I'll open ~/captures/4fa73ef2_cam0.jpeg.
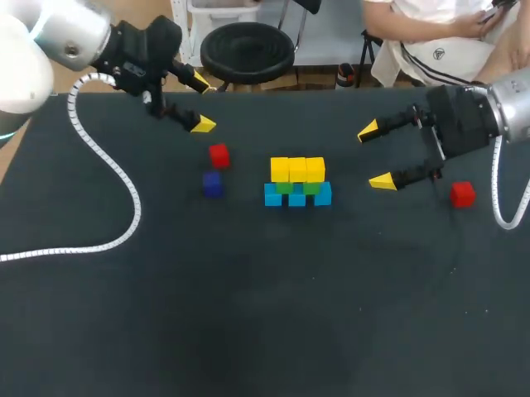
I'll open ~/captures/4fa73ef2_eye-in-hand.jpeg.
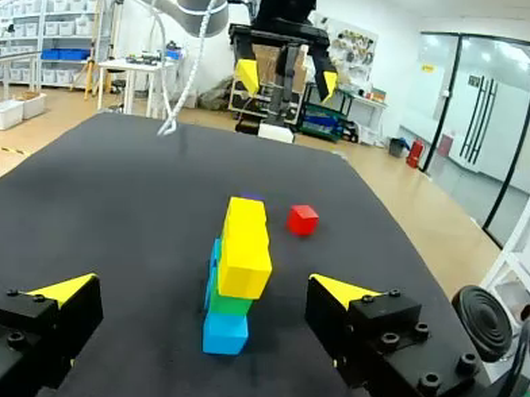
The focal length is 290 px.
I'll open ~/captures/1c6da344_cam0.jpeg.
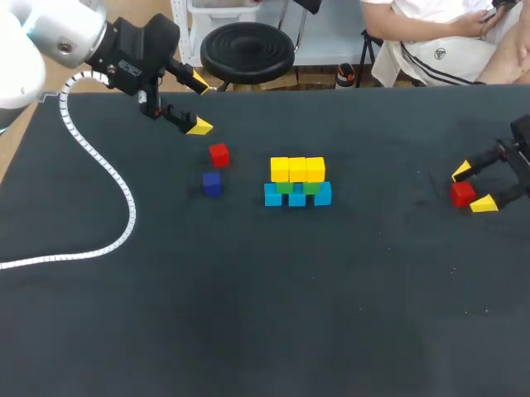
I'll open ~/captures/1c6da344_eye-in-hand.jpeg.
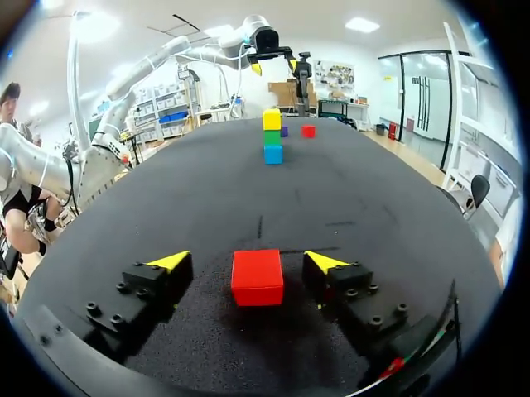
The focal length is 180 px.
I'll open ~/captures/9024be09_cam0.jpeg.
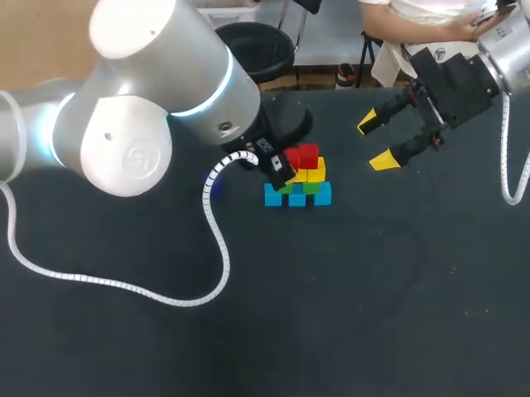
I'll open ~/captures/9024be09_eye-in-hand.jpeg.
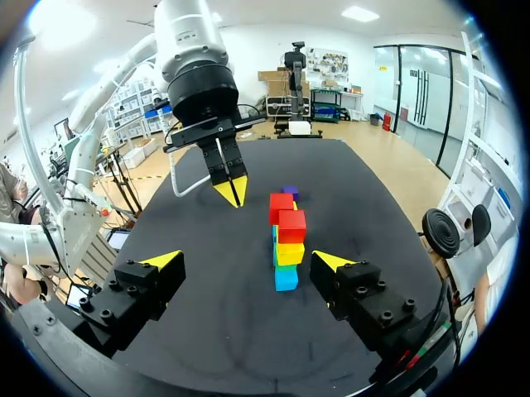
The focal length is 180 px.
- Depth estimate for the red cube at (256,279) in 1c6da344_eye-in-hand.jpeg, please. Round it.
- 0.1 m
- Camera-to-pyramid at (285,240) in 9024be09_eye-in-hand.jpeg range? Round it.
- 0.2 m
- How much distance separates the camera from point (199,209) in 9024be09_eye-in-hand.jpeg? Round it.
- 0.4 m
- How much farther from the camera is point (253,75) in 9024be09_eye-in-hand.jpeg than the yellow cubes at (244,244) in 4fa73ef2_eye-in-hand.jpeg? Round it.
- 3.3 m
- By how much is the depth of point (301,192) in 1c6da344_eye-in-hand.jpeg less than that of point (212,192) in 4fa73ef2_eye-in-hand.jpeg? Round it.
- 0.2 m
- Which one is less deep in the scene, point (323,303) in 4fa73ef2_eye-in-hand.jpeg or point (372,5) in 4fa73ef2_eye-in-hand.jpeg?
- point (323,303) in 4fa73ef2_eye-in-hand.jpeg
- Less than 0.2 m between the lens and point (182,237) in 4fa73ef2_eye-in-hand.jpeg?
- nope
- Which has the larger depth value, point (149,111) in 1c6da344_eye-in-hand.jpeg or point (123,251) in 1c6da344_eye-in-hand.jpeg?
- point (149,111) in 1c6da344_eye-in-hand.jpeg
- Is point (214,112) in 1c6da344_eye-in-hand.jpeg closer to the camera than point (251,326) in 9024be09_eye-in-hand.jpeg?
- nope
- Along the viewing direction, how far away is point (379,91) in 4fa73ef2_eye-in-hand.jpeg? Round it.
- 4.4 m
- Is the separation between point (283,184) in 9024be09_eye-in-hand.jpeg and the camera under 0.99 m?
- yep
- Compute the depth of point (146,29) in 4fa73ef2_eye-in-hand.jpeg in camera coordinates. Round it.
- 3.5 m
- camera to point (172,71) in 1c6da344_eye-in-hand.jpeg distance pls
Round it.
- 3.6 m
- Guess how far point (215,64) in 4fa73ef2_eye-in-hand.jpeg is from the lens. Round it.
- 3.8 m
